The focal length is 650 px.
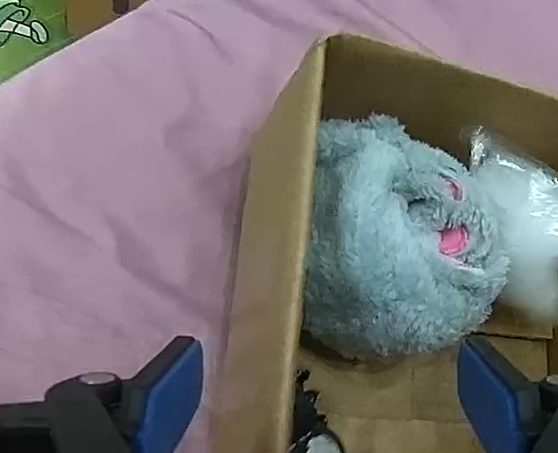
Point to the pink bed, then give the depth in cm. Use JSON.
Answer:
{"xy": [9, 216], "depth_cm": 25.7}

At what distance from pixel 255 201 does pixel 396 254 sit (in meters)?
0.062

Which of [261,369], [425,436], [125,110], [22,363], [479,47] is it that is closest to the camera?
[261,369]

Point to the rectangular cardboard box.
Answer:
(266, 277)

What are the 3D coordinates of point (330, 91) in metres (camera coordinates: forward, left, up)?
(0.244, -0.019, 0.051)

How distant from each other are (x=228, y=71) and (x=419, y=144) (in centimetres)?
11.2

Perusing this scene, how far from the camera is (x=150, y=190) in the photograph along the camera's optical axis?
27.7cm

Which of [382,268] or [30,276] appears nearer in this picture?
[382,268]

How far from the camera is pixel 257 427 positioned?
182 millimetres

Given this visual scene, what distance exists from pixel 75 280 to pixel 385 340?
124mm

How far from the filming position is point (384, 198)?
0.725 feet

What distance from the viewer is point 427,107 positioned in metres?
0.247

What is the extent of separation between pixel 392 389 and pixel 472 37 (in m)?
0.217

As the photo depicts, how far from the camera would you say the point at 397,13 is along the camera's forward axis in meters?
0.352

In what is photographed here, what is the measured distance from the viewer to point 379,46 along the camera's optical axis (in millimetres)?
226

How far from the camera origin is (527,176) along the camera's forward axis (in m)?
0.238

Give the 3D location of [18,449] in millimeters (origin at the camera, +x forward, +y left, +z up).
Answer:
(91, 41, -35)

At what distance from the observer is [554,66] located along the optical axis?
1.211 feet

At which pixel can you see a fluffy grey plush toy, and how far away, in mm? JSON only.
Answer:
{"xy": [401, 251], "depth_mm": 214}

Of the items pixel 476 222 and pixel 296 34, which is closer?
pixel 476 222
